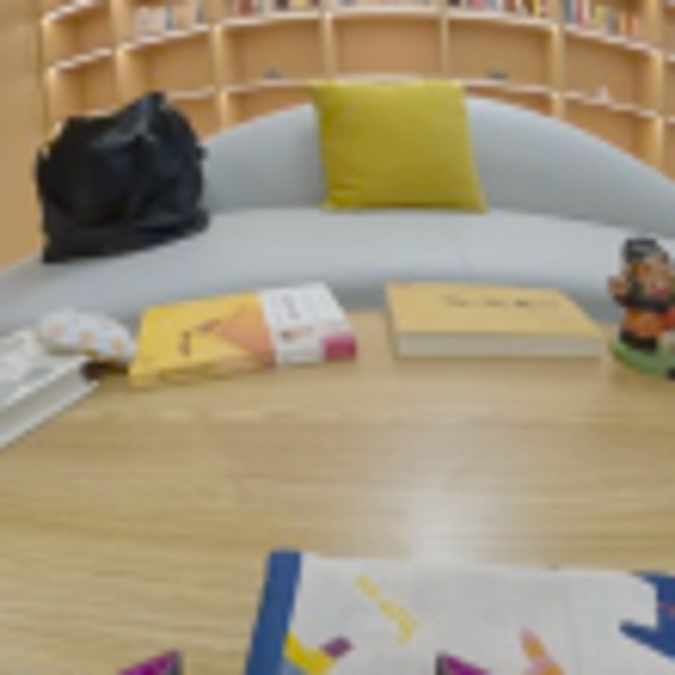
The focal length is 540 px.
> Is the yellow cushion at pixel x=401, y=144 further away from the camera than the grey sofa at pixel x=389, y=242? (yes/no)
Yes.
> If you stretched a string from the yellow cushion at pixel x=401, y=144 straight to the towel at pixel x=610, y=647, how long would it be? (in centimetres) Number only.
125.7
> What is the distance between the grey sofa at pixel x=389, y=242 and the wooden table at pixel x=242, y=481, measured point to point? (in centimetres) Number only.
76.8
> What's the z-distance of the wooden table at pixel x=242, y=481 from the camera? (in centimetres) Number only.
33.4
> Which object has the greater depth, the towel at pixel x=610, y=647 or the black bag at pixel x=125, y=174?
black bag
